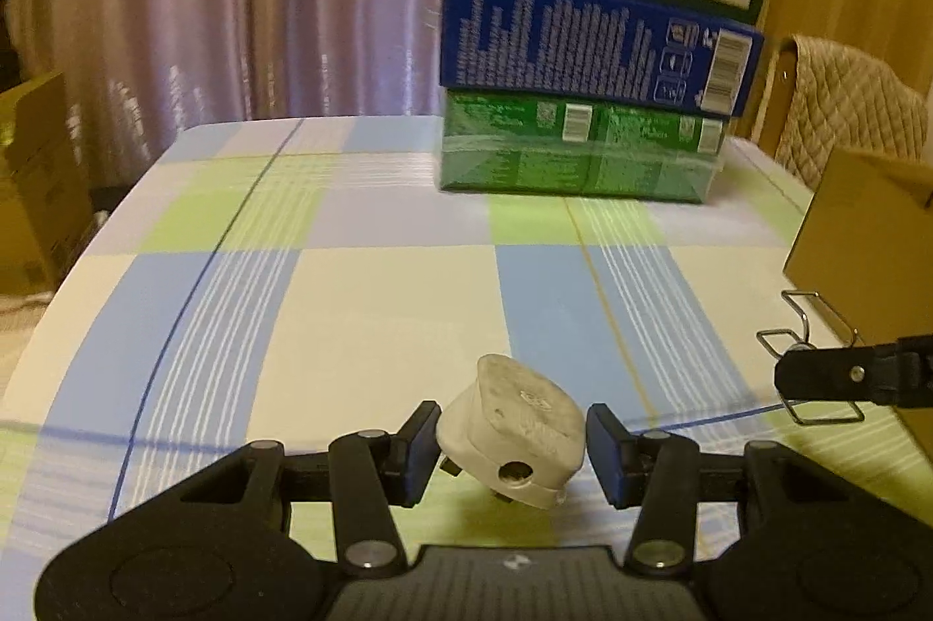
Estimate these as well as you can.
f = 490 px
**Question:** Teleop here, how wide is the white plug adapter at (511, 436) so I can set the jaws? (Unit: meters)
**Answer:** 0.041 meters.

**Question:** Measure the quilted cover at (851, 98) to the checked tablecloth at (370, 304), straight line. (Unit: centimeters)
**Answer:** 74.0 centimeters.

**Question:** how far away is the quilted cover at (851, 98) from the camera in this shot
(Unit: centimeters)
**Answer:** 59.0 centimeters.

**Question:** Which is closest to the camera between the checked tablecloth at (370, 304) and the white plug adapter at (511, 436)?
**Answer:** The white plug adapter.

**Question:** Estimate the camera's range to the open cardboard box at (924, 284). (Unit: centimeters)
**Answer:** 24.4 centimeters.

